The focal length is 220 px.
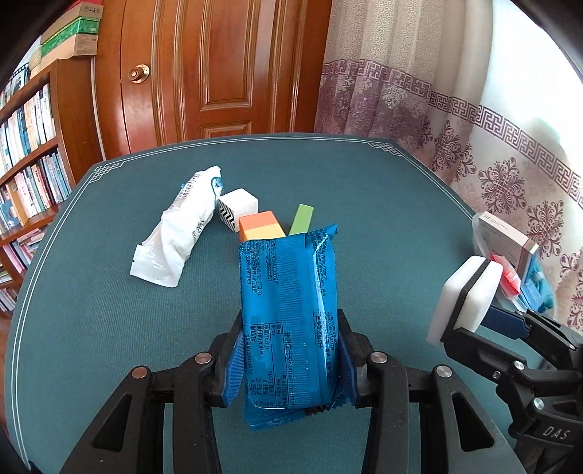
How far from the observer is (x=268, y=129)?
757 millimetres

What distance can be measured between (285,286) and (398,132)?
611mm

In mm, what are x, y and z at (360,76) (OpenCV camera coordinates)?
(158, -420, 383)

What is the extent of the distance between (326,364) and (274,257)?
0.06 meters

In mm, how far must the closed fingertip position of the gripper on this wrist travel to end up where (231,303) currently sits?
68

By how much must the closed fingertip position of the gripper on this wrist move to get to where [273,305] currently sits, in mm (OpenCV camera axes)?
(-9, -13, -31)

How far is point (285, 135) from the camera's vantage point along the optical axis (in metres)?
0.44

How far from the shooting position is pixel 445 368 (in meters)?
0.07

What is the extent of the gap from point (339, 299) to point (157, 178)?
1.041 feet

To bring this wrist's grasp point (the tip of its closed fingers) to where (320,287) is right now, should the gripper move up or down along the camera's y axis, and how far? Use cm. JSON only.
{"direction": "up", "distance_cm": 2.1}

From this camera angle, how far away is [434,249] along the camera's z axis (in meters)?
0.25

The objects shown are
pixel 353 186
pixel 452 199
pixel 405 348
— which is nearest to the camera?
pixel 405 348

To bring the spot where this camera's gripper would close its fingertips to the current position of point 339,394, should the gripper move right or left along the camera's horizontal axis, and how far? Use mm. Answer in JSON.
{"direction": "right", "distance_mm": 22}

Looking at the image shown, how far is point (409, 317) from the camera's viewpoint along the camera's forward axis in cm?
18.0

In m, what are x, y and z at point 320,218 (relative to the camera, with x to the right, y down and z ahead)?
(0.032, -0.045, 0.259)

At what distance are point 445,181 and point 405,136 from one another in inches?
6.94

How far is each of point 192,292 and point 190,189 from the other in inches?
3.90

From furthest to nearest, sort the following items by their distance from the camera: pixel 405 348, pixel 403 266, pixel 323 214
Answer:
pixel 323 214
pixel 403 266
pixel 405 348

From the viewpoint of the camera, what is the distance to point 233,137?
1.358 ft

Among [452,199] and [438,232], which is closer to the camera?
[438,232]

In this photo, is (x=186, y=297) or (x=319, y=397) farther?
(x=186, y=297)

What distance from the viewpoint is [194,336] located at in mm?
151

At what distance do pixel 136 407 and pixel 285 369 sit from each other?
0.209 ft

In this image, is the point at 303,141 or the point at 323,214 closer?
the point at 323,214

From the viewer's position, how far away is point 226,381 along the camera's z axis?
0.227 ft

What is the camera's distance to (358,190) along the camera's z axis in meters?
0.31

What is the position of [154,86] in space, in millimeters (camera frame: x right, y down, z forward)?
(-468, -571, 481)
